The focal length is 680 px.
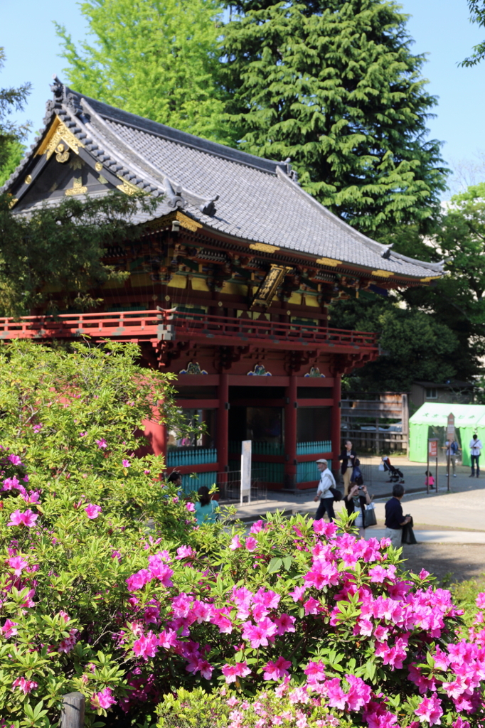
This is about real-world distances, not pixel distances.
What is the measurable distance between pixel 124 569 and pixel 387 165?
109 ft

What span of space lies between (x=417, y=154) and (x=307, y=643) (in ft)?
114

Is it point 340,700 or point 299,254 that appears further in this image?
point 299,254

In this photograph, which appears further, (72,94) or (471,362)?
(471,362)

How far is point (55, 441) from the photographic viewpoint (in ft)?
23.4

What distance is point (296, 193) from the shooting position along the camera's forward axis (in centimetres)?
2712

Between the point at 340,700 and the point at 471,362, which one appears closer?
the point at 340,700

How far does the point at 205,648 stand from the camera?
435 cm

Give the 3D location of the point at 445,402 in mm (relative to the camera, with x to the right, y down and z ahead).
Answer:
(10536, 2011, 35500)

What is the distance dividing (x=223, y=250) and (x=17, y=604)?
46.0ft

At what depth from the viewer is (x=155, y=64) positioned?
34.0 m

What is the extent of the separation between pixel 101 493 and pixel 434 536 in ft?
35.3

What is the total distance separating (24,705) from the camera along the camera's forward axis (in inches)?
140

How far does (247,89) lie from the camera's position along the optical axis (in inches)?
1433

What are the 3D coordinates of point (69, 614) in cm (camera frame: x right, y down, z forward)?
(-104, 150, 410)

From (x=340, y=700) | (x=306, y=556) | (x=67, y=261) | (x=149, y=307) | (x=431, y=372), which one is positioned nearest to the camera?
(x=340, y=700)

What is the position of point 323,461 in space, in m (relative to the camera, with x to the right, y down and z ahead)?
(1.59, 1.90, 13.36)

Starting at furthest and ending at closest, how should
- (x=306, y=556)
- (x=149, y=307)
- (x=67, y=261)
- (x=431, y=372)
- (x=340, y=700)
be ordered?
(x=431, y=372) → (x=149, y=307) → (x=67, y=261) → (x=306, y=556) → (x=340, y=700)

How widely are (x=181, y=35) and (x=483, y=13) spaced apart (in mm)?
21902

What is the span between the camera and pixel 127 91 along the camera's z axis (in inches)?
1348

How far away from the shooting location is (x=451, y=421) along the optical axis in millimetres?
22141

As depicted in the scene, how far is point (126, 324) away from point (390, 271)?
9.19 m

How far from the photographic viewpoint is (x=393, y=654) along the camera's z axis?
3889mm
